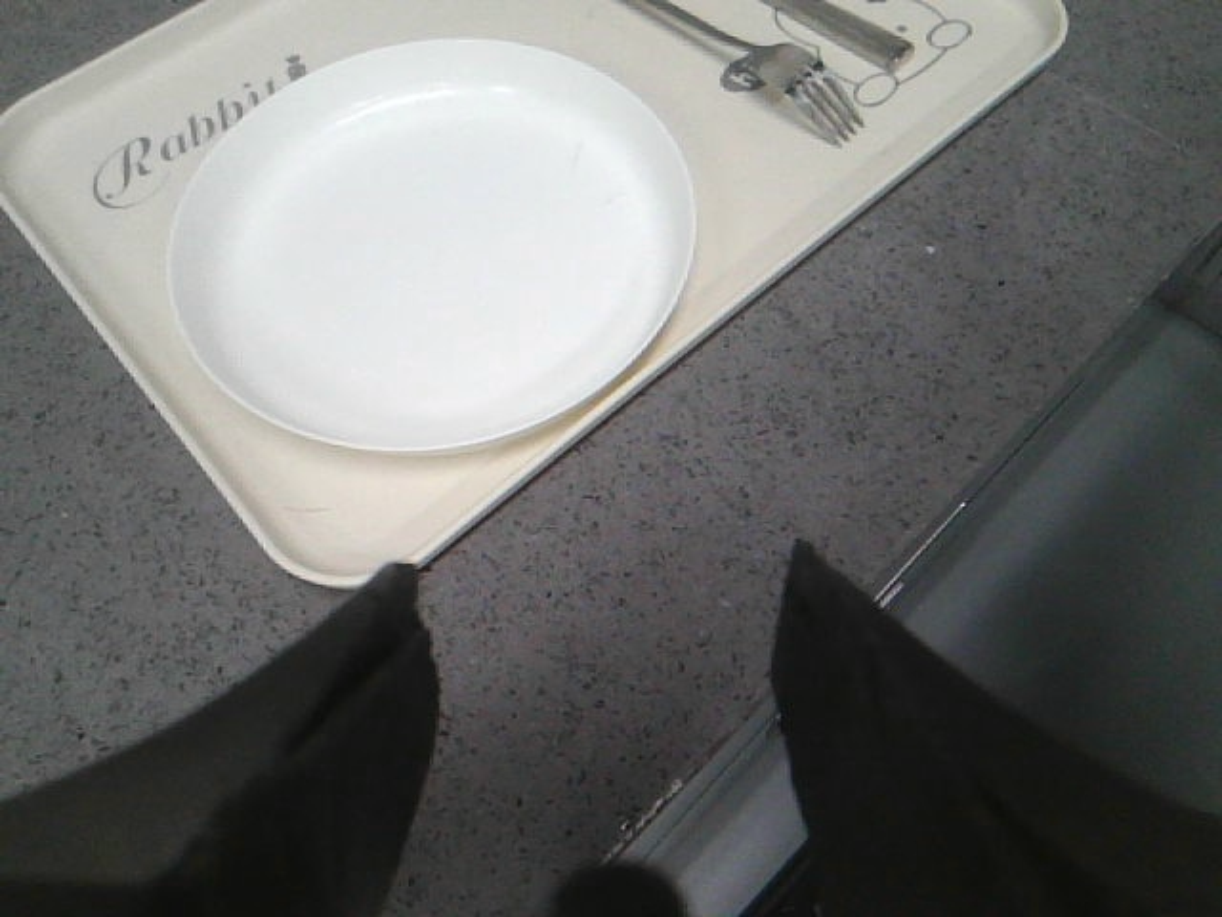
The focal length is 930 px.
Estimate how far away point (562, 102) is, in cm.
37.2
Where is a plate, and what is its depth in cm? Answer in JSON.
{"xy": [434, 243], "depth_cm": 34.8}
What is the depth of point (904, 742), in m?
0.085
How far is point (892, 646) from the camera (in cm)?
9.5
